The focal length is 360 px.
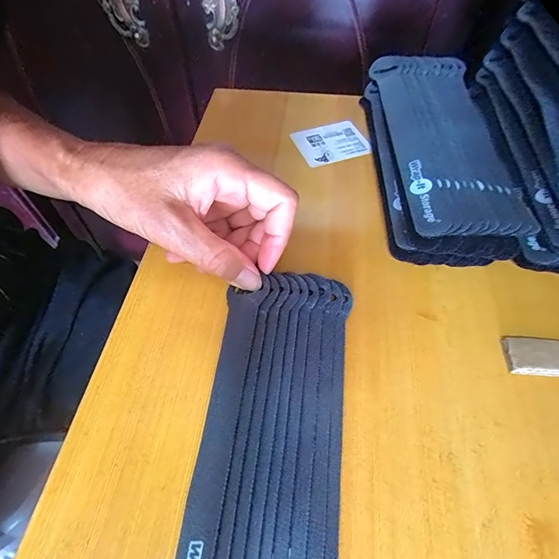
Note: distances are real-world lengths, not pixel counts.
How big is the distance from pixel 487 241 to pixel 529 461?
0.372 feet

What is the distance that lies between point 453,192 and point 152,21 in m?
0.41

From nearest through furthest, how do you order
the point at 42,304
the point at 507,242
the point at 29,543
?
the point at 29,543, the point at 507,242, the point at 42,304

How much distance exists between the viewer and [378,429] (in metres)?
0.17

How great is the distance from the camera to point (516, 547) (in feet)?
0.48

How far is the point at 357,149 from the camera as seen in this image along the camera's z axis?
0.30 meters

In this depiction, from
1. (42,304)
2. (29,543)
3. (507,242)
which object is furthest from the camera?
(42,304)

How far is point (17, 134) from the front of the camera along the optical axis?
0.714ft

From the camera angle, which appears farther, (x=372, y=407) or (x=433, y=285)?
(x=433, y=285)

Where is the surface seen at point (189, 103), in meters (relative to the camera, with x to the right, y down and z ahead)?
(-0.125, -0.244, 0.494)

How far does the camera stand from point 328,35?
0.43m

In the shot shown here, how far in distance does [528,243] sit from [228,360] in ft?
0.60

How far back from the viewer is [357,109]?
1.126ft

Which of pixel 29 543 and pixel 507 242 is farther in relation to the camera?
pixel 507 242

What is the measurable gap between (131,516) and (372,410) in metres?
0.12

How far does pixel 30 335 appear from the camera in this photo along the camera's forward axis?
0.30 m

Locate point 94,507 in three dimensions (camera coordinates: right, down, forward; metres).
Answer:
(-0.081, 0.099, 0.155)

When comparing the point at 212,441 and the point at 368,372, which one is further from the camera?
the point at 368,372

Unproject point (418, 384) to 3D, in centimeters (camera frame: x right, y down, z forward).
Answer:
(7.2, 5.4, 18.4)

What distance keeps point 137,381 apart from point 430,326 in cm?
16.4

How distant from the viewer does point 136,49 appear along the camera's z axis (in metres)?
0.45

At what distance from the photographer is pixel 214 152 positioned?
0.19 meters

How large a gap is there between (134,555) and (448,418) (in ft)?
0.50
